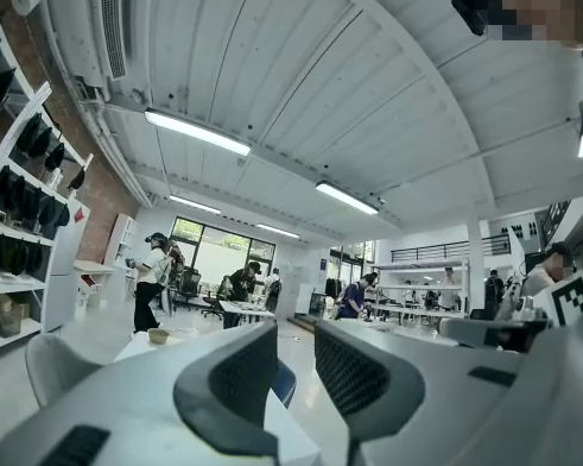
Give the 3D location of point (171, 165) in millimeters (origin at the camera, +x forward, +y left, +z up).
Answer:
(3143, 2437, 1359)

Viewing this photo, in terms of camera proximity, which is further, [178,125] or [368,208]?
[368,208]

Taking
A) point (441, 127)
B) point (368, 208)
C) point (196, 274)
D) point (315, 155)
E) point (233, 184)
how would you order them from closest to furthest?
point (441, 127)
point (315, 155)
point (368, 208)
point (233, 184)
point (196, 274)

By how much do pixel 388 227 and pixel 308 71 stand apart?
3.900 meters

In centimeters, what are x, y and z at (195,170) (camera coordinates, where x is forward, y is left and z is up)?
(322.8, 191.3, 123.7)

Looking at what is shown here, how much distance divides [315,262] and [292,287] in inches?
43.24

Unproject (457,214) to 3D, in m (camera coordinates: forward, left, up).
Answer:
(2.715, -3.211, 0.354)

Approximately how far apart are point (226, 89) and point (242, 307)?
2.834 m

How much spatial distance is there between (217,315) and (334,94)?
5.437 m

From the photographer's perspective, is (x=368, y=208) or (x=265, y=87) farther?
(x=368, y=208)

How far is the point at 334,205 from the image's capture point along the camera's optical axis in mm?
3642

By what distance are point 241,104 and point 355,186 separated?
2110 mm

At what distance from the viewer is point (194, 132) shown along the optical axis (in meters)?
1.658

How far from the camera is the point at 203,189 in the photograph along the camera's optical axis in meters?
3.801

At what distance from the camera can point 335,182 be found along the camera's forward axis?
2.898 meters

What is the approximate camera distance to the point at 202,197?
4276 millimetres

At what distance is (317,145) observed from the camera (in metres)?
2.172

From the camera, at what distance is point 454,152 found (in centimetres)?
164.4

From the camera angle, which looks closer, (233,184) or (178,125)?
(178,125)

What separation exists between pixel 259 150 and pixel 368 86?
5.013 feet

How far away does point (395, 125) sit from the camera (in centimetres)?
159.8

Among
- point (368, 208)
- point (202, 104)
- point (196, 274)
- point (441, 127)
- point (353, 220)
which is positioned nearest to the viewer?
point (441, 127)

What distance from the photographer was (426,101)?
1.225 metres
